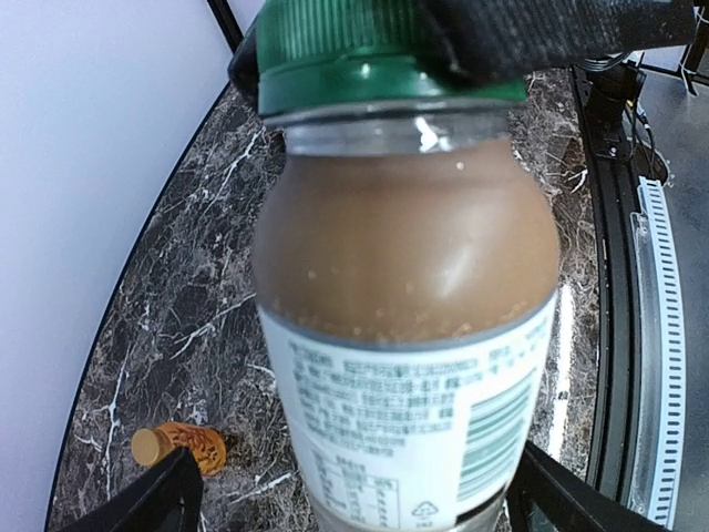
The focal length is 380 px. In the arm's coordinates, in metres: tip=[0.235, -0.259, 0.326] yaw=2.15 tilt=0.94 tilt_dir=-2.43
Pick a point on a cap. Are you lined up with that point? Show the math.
Cap: at (328, 52)
Where the gripper would land, going straight down: (354, 468)
Error right in the image ≈ 0.015 m (as if seen from straight overhead; perspective puts the point's pixel left of the landing spot)
Error up in the image ≈ 0.044 m
Image right, in the arm's axes = (cos(yaw), sin(yaw)) = (cos(2.15), sin(2.15)) = (-0.547, 0.837)
Image up, in the arm's axes = (-sin(yaw), cos(yaw)) = (-0.837, -0.547)
Move = error right × image right + error up × image up = 0.015 × (-0.547, 0.837) + 0.044 × (-0.837, -0.547) = (-0.045, -0.012) m
Target = tip + move = (0.235, -0.259) + (-0.045, -0.012) = (0.190, -0.271) m
Distance to move = √((-0.045)² + (-0.012)²) = 0.047 m
Lined up (within 0.02 m)? 0.047 ≥ 0.02, so no
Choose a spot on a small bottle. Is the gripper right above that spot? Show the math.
Small bottle: at (151, 443)
Where the gripper would land, going straight down: (354, 468)
Error right in the image ≈ -0.237 m
Error up in the image ≈ 0.007 m
Image right, in the arm's axes = (cos(yaw), sin(yaw)) = (cos(2.15), sin(2.15)) = (-0.547, 0.837)
Image up, in the arm's axes = (-sin(yaw), cos(yaw)) = (-0.837, -0.547)
Move = error right × image right + error up × image up = -0.237 × (-0.547, 0.837) + 0.007 × (-0.837, -0.547) = (0.124, -0.202) m
Target = tip + move = (0.235, -0.259) + (0.124, -0.202) = (0.359, -0.461) m
Distance to move = √(0.124² + (-0.202)²) = 0.237 m
Lined up (within 0.02 m)? 0.237 ≥ 0.02, so no
